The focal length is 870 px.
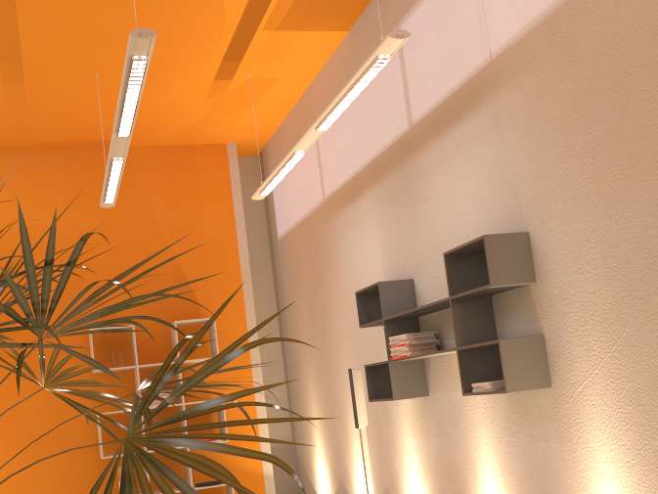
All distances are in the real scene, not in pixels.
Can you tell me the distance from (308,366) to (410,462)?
96.4 inches

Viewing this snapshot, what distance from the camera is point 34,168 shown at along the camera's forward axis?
8.51 m

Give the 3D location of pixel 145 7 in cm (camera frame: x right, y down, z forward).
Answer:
(-123, -160, 589)

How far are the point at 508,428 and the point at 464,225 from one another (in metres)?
1.19

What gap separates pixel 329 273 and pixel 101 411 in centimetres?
267

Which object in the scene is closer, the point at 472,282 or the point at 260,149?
the point at 472,282

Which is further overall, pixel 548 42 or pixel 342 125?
pixel 342 125

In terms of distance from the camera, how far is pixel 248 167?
9.69 m

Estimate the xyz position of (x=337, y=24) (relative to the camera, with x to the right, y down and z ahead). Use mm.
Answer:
(64, -1649, 6569)

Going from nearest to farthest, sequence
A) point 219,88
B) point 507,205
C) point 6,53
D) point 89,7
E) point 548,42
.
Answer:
point 548,42 < point 507,205 < point 89,7 < point 6,53 < point 219,88

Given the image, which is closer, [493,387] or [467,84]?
[493,387]

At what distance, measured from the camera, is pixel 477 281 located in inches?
190

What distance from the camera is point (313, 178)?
7.82m

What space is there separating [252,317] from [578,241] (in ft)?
17.3

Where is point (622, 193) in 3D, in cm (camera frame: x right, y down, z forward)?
(124, -22, 369)

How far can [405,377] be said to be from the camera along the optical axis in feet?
18.6

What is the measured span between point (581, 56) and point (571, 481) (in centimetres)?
200

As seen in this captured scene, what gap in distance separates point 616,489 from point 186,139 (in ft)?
20.0

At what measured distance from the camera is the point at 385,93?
609cm

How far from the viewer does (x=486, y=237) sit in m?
4.34

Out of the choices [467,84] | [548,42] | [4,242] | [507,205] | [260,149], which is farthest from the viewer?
[260,149]

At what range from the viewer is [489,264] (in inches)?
170

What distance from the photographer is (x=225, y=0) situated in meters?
5.94
